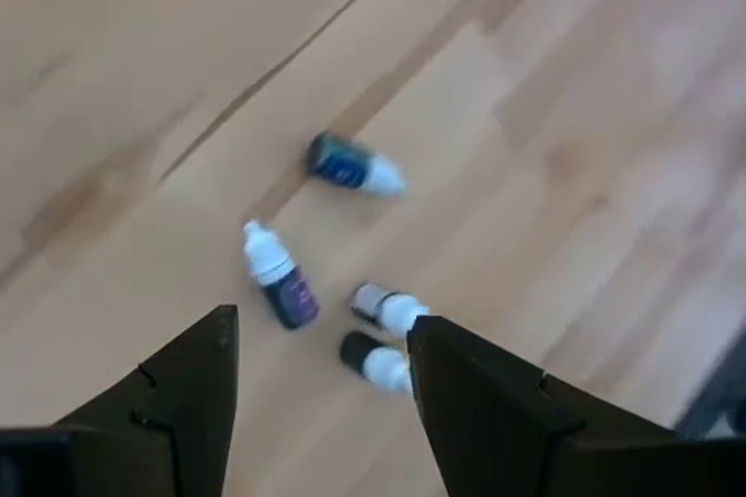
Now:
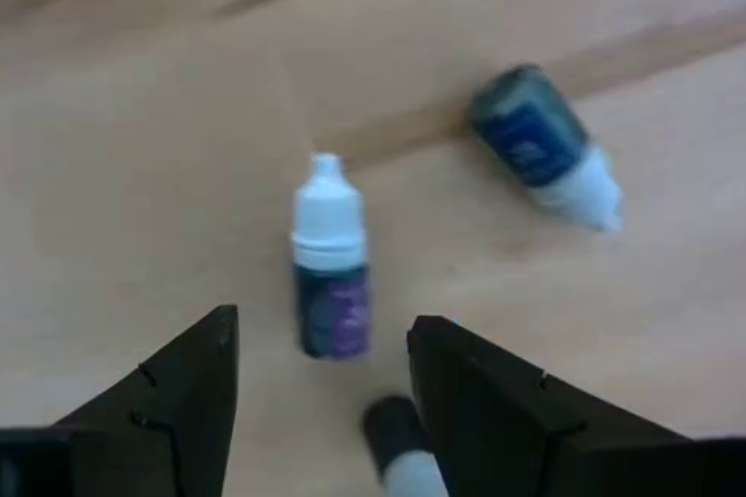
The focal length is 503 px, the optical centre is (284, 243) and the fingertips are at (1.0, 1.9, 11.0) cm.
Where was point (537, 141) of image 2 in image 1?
[344, 168]
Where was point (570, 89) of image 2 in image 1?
[349, 131]
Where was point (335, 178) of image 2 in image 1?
[260, 231]
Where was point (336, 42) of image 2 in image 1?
[228, 164]
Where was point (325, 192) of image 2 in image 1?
[258, 240]
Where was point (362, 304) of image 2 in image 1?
[305, 287]
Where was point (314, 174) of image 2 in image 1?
[249, 235]
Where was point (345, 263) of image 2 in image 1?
[286, 271]
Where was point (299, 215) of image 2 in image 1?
[250, 260]
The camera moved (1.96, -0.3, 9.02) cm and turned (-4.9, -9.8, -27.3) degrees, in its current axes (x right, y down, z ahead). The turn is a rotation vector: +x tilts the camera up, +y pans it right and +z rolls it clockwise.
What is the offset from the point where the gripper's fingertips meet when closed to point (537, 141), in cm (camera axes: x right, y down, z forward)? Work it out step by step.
Match in image 1: (344, 168)
Lens distortion: small
Without the rotation = (344, 168) rotated by (4.9, 9.8, 27.3) degrees = (472, 180)
Disparity in x = 472 - 537 = -65 px
Pixels from centre = 472 - 284 = 188 px
Depth = (focal length × move right - pixels from centre × move ahead) / disparity = (503 × 1.96 - 188 × 9.02) / (-65) = (985.88 - 1695.76) / (-65) = -709.88 / (-65) = 10.9 cm
Right of the camera = (x - centre x) × depth / focal length = (537 - 284) × 10.9 / 503 = 5.5 cm
Down from the camera = (y - centre y) × depth / focal length = (141 - 243) × 10.9 / 503 = -2.2 cm
From the fingertips = (right, down, depth) - fingertips = (5.5, -2.2, 10.9) - (1.0, 1.9, 11.0) = (4.5, -4.1, -0.1) cm
Between the fingers? no
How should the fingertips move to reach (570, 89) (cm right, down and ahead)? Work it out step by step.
Match in image 1: (349, 131)
Lens distortion: small
Without the rotation = (349, 131) rotated by (4.9, 9.8, 27.3) degrees = (497, 147)
Disparity in x = 497 - 570 = -73 px
Pixels from centre = 497 - 284 = 213 px
Depth = (focal length × move right - pixels from centre × move ahead) / disparity = (503 × 1.96 - 213 × 9.02) / (-73) = (985.88 - 1921.26) / (-73) = -935.38 / (-73) = 12.8 cm
Right of the camera = (x - centre x) × depth / focal length = (570 - 284) × 12.8 / 503 = 7.3 cm
Down from the camera = (y - centre y) × depth / focal length = (89 - 243) × 12.8 / 503 = -3.9 cm
From the fingertips = (right, down, depth) - fingertips = (7.3, -3.9, 12.8) - (1.0, 1.9, 11.0) = (6.3, -5.8, 1.8) cm
Between the fingers? no
